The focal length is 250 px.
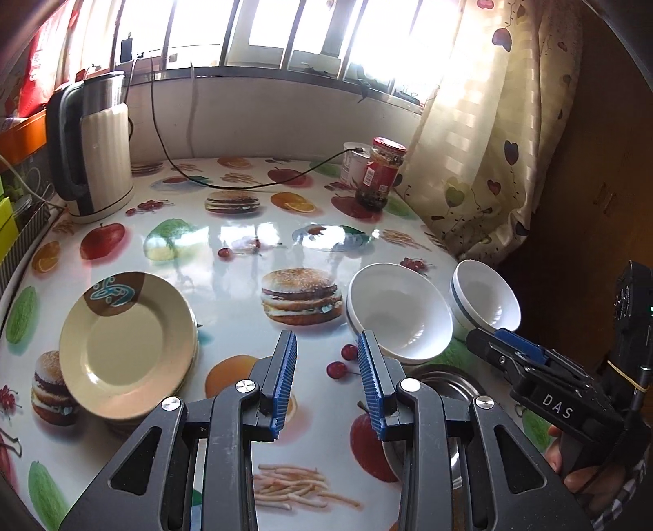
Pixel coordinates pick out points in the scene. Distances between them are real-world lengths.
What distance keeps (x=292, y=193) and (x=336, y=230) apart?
0.128 meters

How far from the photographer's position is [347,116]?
539 mm

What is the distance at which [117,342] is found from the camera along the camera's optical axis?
0.534ft

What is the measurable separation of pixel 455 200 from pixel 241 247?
50.2 centimetres

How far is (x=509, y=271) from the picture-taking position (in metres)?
0.816

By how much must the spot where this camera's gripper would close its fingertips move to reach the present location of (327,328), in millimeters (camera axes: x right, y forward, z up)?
(3, 133, -23)

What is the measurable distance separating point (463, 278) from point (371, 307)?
0.136m

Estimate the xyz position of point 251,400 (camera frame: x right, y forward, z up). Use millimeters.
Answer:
(-25, 74, -42)

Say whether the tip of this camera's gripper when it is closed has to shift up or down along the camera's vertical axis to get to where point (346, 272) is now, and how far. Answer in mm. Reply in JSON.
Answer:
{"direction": "up", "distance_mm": 38}

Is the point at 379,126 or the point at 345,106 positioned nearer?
the point at 345,106

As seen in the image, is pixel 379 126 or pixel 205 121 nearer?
pixel 205 121

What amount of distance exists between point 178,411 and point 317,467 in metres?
0.157

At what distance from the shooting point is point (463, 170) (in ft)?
1.611

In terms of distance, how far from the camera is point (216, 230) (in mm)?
330

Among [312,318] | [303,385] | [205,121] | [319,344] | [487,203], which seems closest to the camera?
[303,385]

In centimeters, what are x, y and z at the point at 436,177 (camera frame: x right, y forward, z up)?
(27.6, 54.6, 23.9)

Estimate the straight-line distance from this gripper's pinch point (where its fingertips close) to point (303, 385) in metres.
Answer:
0.107

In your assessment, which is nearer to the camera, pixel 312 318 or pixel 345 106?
pixel 312 318

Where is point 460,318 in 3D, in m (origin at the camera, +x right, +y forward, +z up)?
(0.157, 0.256, -0.051)

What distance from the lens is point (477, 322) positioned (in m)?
0.233

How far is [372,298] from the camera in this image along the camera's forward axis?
0.825 feet

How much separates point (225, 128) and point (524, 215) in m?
0.759

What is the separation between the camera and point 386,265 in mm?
261

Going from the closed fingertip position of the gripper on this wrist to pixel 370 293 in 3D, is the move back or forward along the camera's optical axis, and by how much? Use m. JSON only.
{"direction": "forward", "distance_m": 0.119}

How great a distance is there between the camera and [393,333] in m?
0.256

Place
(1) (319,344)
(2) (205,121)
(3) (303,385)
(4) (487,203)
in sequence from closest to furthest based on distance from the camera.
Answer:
(3) (303,385)
(1) (319,344)
(2) (205,121)
(4) (487,203)

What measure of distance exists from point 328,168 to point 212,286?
0.452 m
